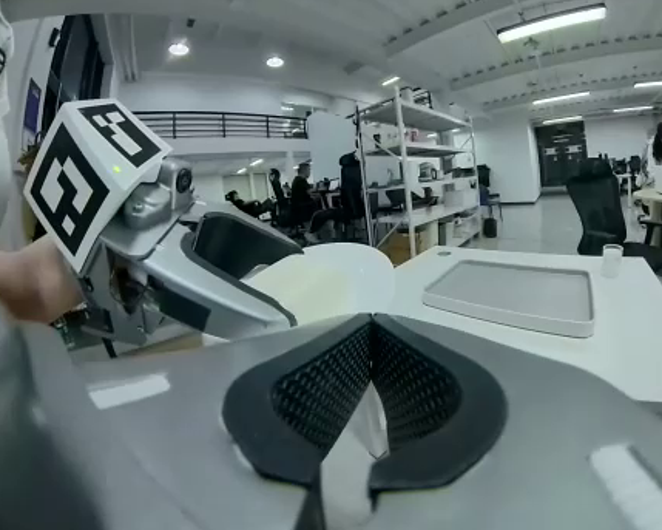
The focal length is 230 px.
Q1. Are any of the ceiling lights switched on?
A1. Yes, several ceiling lights are glowing.

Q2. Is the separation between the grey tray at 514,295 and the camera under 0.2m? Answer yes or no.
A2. No.

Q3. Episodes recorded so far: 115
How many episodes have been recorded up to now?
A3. 115 episodes

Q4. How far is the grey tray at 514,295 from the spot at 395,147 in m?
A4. Approximately 1.79m.

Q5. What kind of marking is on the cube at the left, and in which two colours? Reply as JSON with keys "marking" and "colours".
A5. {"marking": "square fiducial marker pattern", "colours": ["black", "white"]}

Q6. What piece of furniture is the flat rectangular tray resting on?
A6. A white table

